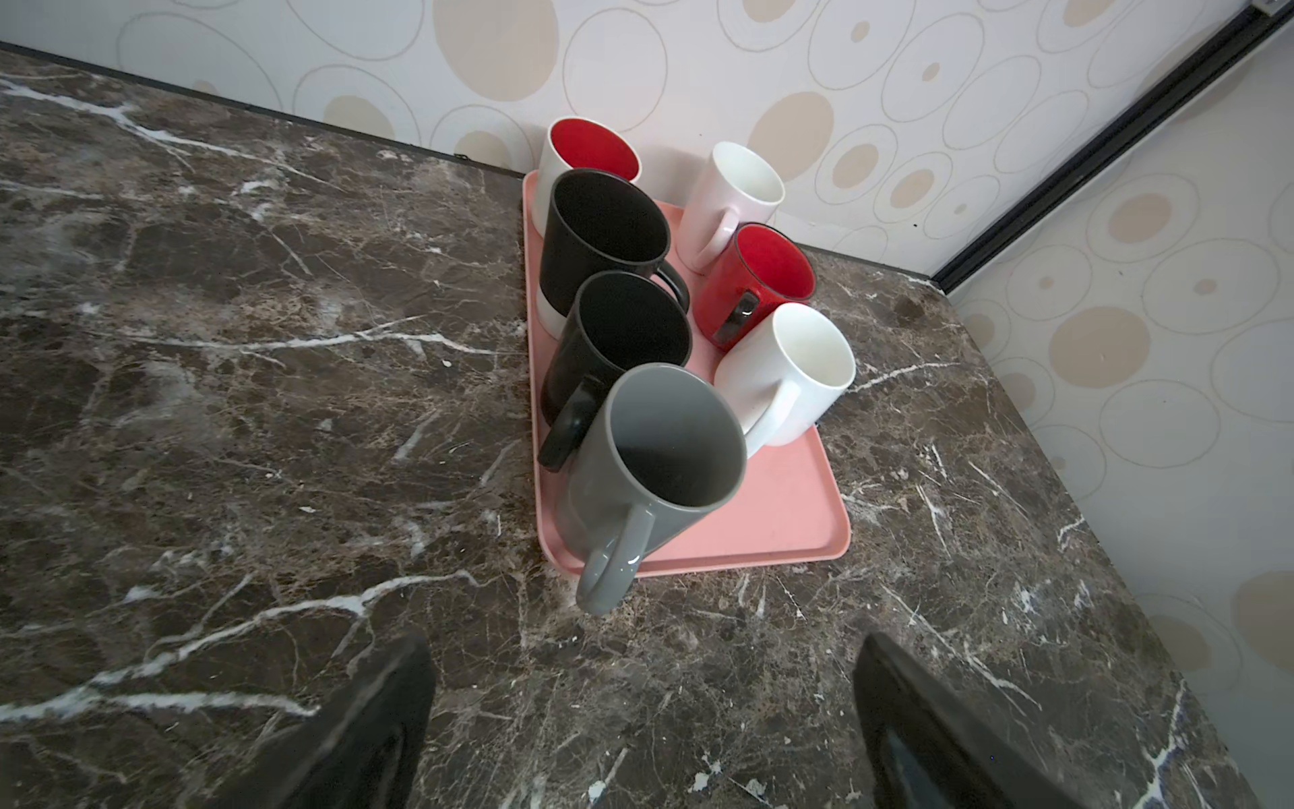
Would the lens need a shorter focus distance for the handle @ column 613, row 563 than for the red mug @ column 765, row 257?
Answer:
yes
If you pan a magnifier upward starting at the photo's bottom edge, which of the handle or the white mug @ column 784, row 375 does it pass over first?
Answer:
the handle
